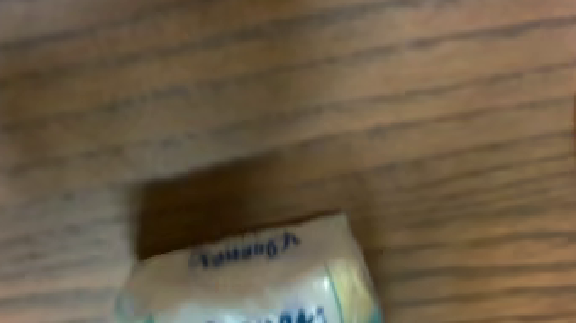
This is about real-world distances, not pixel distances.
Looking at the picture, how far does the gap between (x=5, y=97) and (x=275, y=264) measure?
0.210ft

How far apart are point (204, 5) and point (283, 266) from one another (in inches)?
2.13

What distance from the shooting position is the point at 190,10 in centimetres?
11.1

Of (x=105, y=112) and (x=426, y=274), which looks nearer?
(x=105, y=112)

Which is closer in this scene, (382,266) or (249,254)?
(249,254)

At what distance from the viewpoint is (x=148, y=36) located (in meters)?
0.112

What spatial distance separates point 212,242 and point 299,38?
51 mm

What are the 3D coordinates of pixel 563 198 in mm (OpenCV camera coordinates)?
(71, 10, 140)

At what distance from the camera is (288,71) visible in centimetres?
11.8

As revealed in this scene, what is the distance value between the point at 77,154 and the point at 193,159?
0.025 m

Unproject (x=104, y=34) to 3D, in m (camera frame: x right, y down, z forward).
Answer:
(-0.036, -0.025, 0.110)

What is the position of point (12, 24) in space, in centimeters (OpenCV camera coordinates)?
(-5.3, -2.6, 10.8)

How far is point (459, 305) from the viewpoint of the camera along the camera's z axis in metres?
0.149

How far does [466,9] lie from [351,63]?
2.7cm

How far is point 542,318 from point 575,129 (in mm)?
58

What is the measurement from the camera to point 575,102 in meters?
0.131

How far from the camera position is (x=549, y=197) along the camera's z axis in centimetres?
13.9

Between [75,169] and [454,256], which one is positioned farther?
[454,256]

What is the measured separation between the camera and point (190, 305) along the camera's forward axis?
0.349ft

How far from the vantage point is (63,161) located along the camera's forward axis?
0.389 ft

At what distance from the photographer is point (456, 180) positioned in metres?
0.134
